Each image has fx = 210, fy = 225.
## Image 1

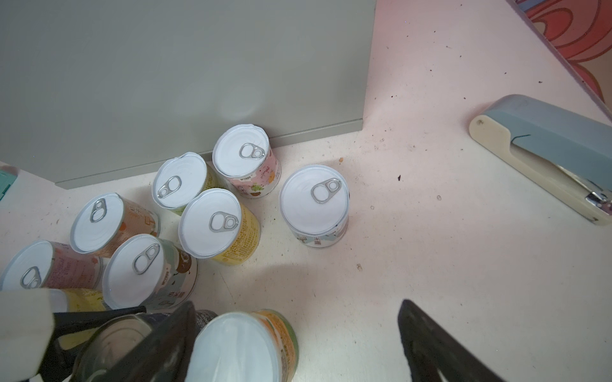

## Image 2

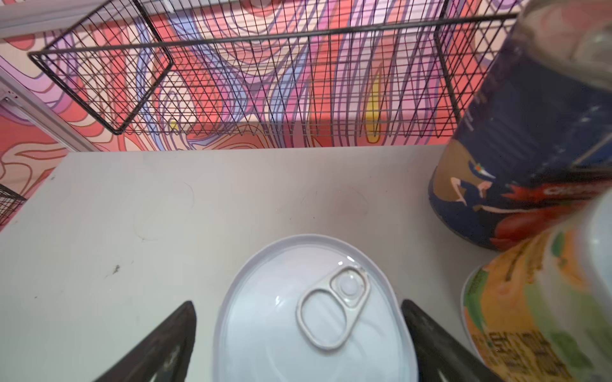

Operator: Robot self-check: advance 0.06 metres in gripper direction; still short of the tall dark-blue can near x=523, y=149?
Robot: No.
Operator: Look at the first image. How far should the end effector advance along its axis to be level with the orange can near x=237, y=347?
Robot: 0.033 metres.
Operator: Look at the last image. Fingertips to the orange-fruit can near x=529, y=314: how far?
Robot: 0.091 metres.
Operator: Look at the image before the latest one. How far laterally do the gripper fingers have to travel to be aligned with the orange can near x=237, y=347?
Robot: 0.040 metres left.
